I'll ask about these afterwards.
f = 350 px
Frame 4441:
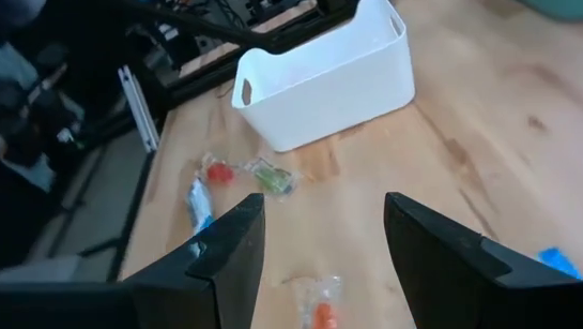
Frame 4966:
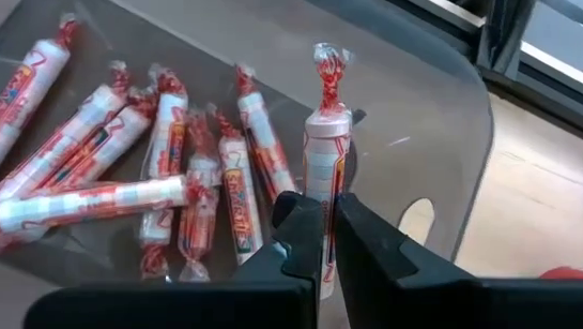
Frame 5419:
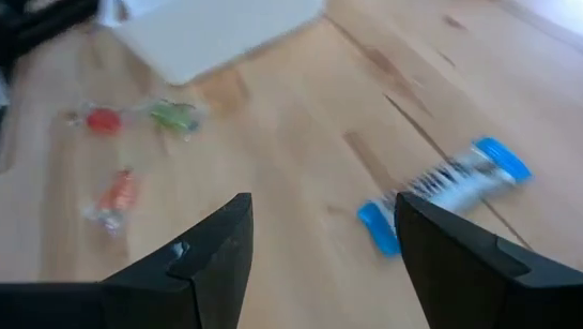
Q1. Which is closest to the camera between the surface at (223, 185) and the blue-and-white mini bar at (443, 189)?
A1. The blue-and-white mini bar at (443, 189)

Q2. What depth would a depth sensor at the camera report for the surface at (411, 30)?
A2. 28.6 cm

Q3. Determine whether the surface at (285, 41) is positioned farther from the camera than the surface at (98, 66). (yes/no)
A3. No

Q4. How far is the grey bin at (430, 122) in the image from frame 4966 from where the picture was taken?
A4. 19.1 cm

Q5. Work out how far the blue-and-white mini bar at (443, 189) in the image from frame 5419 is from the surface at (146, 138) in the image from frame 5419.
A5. 25.3 cm

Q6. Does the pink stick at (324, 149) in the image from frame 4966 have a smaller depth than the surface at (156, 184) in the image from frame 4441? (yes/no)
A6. Yes

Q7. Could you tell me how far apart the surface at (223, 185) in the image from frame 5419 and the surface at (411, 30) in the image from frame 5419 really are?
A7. 20.0 cm

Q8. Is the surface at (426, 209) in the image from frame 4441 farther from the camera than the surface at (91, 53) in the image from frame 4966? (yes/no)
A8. No

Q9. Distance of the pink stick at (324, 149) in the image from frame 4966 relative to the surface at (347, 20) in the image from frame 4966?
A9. 11.3 cm

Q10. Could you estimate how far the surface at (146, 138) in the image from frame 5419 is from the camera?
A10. 31.9 cm

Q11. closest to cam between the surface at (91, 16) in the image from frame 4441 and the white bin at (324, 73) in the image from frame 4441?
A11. The white bin at (324, 73) in the image from frame 4441

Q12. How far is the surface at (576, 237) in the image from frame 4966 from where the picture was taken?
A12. 19.9 cm

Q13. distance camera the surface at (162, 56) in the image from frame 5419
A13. 30.8 cm

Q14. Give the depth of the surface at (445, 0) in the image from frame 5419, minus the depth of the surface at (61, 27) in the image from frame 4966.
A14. 13.8 cm

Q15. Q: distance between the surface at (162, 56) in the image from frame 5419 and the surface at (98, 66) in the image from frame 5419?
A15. 16.3 cm

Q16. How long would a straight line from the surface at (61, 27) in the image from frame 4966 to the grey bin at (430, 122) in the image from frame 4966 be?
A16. 18.7 cm

